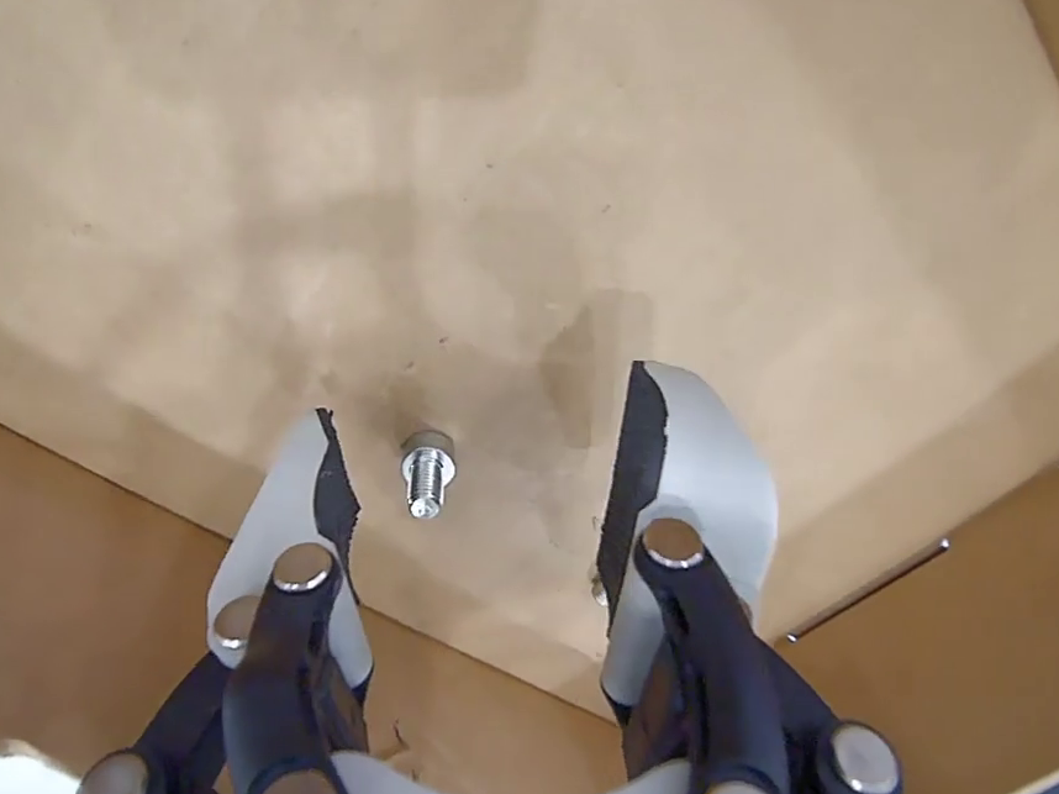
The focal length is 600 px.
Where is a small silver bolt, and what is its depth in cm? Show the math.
Position in the image: (427, 451)
Edge pixels: (428, 430), (428, 518)
Size in the image = 518 - 430 = 88 px
Physical size ≈ 2.0 cm
Depth = focal length × physical size / size in the image = 600 × 2.0 / 88 = 13.6 cm
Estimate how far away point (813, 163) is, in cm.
11.0
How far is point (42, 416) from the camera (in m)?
0.130
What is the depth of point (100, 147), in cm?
10.2
